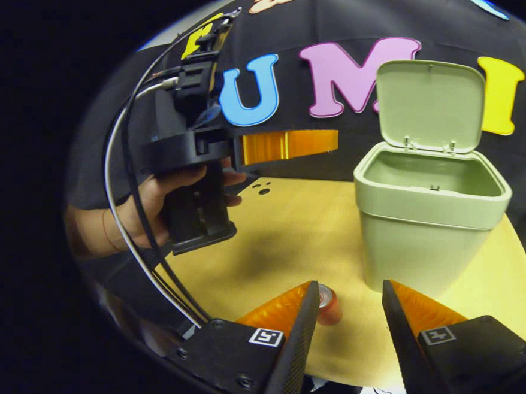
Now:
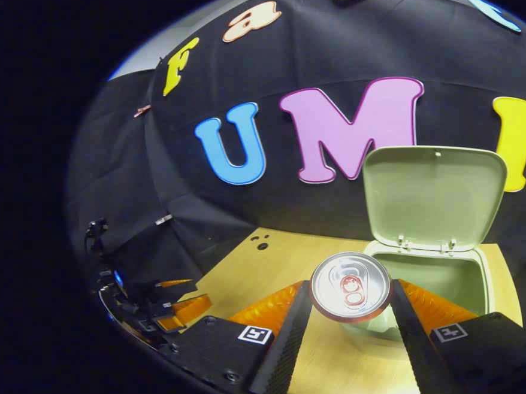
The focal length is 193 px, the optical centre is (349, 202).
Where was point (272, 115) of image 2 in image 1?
[290, 63]
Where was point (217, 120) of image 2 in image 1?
[236, 70]
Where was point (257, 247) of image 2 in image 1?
[259, 192]
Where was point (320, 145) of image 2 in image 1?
[332, 84]
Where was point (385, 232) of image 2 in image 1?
[392, 134]
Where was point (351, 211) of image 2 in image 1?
[355, 148]
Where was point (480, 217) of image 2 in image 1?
[473, 122]
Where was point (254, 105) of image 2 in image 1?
[274, 55]
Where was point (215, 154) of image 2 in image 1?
[229, 100]
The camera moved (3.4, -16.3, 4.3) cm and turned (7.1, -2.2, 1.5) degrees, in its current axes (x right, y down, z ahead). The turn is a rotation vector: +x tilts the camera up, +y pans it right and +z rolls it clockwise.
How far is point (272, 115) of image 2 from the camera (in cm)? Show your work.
In image 1: (290, 63)
Lens distortion: too large to triangulate
Depth ≈ 44.1 cm
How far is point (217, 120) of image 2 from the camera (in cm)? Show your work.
In image 1: (236, 70)
Lens distortion: too large to triangulate
Depth ≈ 45.4 cm
